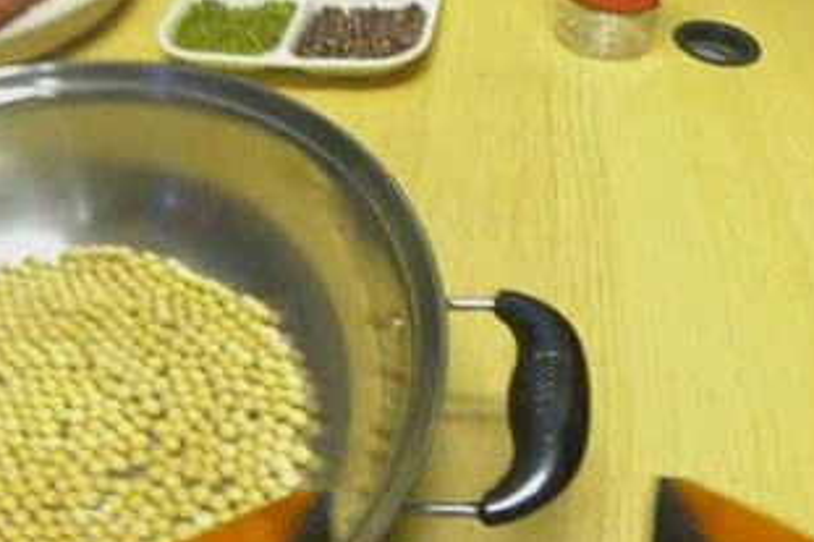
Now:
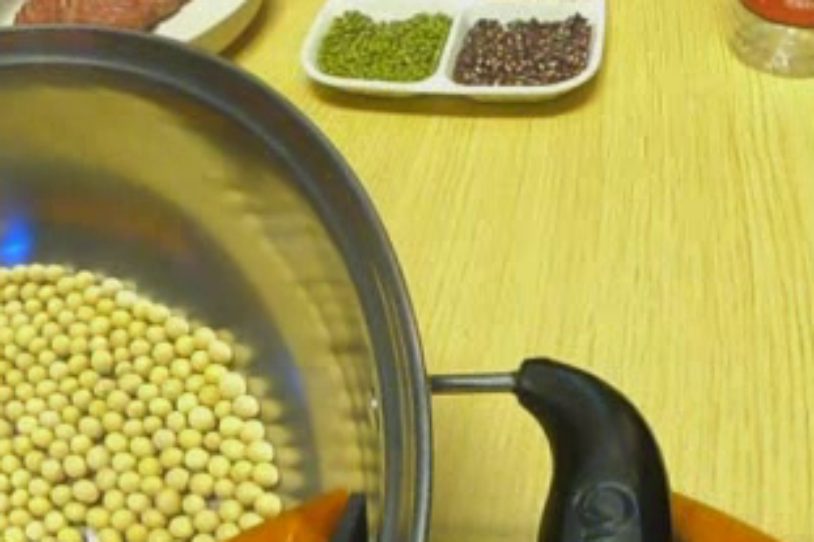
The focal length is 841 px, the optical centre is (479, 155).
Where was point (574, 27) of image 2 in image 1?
[409, 13]
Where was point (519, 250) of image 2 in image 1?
hidden
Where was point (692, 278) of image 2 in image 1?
[500, 226]
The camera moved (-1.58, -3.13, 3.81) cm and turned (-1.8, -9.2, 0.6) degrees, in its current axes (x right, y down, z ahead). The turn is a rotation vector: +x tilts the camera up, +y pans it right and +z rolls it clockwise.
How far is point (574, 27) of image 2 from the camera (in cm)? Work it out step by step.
Match in image 1: (409, 13)
Lens distortion: too large to triangulate
Estimated depth ~ 45.1 cm
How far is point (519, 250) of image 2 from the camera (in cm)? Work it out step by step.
Match in image 1: hidden, so can't triangulate
Estimated depth ~ 33.6 cm
